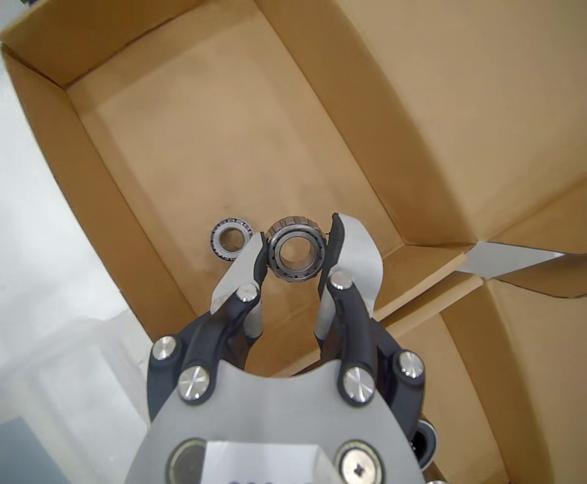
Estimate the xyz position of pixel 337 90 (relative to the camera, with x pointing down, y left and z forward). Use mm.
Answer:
(-112, -42, 168)

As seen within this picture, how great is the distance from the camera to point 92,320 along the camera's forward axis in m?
0.20

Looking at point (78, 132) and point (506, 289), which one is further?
point (78, 132)

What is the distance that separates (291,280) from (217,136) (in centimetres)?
14.7

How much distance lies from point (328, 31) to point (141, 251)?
21.9cm

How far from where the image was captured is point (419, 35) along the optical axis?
0.13 metres

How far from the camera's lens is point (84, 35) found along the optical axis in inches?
6.36

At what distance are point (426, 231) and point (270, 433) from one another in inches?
6.62

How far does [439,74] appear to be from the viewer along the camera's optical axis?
12.8 cm

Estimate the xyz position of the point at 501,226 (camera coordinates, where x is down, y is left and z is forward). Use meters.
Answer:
(-0.003, -0.142, 0.133)

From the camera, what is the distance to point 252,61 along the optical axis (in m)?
0.19

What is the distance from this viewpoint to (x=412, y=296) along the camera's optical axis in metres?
0.14

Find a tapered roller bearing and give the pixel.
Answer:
(296, 253)

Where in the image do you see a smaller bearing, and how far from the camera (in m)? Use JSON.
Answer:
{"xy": [231, 240], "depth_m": 0.194}

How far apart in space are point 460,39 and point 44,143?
282 mm

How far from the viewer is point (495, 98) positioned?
0.408 ft

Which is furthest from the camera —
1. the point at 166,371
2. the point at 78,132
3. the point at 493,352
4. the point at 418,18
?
the point at 78,132

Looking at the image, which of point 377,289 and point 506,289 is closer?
point 377,289

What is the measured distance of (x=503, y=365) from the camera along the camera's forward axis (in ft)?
0.47
